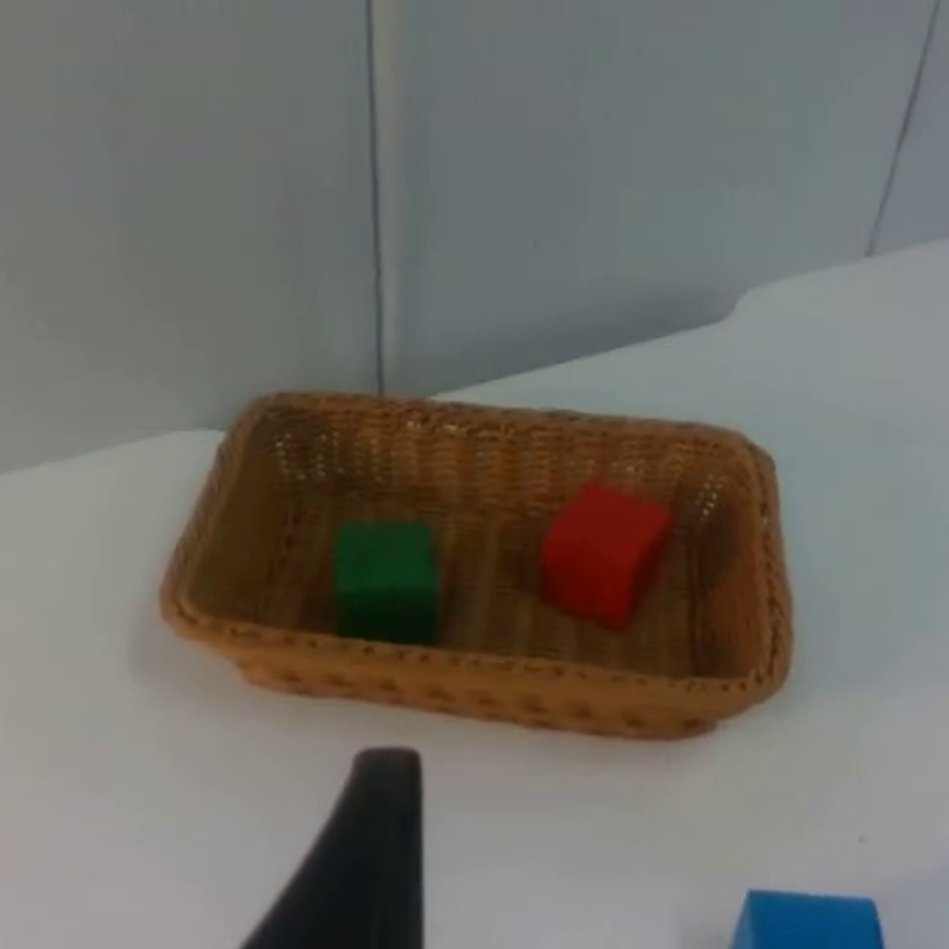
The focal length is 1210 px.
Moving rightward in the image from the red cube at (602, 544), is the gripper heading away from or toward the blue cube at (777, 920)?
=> Toward
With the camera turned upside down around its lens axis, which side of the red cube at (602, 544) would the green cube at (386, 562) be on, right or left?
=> Right
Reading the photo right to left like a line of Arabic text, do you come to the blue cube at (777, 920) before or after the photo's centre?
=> Before
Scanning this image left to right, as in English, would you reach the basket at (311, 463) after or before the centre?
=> Before
